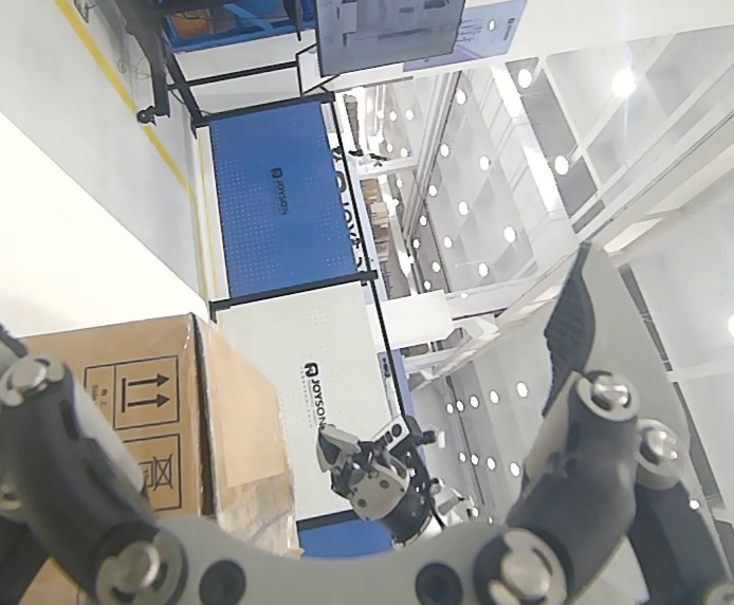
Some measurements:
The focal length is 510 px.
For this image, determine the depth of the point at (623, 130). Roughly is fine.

469 centimetres

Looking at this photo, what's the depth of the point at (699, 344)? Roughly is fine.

487 centimetres

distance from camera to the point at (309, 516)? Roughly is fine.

305 centimetres

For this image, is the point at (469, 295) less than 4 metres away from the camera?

no

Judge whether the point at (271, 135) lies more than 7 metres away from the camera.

no

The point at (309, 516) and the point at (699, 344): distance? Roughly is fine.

395 centimetres

